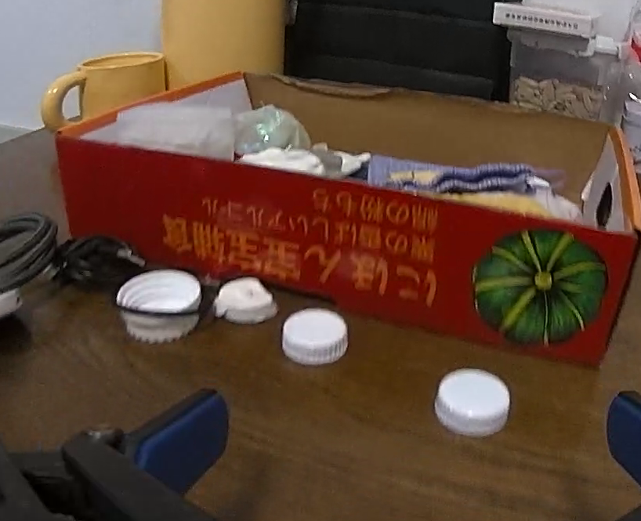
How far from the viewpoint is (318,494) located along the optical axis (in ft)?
0.620

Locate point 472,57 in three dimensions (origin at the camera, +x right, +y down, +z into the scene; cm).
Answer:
(15.6, -21.6, 57.6)

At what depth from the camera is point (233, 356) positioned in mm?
256

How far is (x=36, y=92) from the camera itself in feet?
3.716

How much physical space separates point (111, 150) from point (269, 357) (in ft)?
0.481

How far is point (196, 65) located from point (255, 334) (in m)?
0.397

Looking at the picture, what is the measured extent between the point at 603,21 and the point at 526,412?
0.563m

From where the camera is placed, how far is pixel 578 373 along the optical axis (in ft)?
0.798

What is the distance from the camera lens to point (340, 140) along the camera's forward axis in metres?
0.494

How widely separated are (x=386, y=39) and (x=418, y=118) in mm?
213

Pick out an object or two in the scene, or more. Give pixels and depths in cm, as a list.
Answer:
- red box [388,253]: 26.1 cm
- white cap [472,402]: 21.6 cm

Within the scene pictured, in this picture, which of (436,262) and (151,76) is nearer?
(436,262)

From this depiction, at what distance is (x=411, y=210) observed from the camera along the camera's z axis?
24.7 centimetres

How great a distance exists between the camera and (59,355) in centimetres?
25.3

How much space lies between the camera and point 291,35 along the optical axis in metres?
0.679

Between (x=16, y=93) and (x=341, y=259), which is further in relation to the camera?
(x=16, y=93)

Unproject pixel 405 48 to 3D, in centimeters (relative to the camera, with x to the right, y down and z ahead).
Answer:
(8.9, -23.6, 61.4)

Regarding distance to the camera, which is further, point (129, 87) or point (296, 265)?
point (129, 87)
